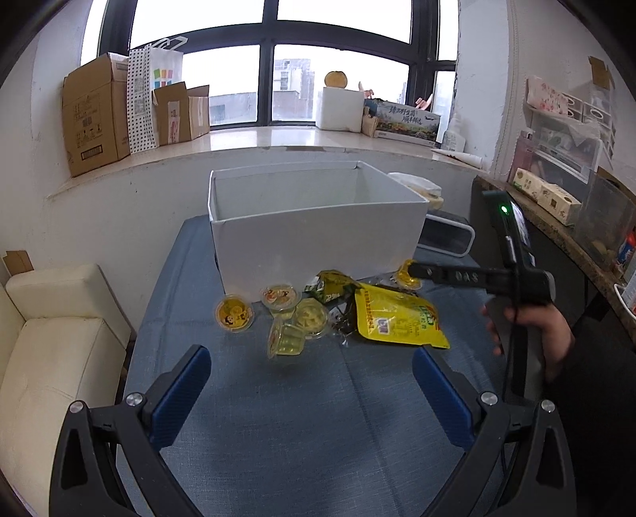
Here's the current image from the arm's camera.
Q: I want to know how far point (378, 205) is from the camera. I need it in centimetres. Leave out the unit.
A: 27.7
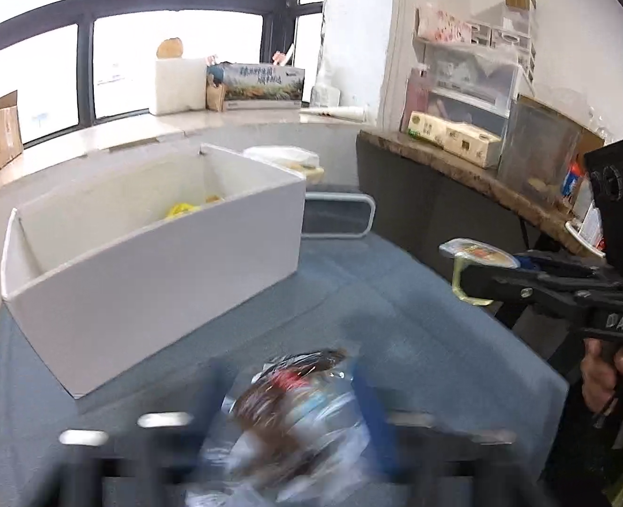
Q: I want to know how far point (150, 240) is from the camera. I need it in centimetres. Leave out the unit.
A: 17.9
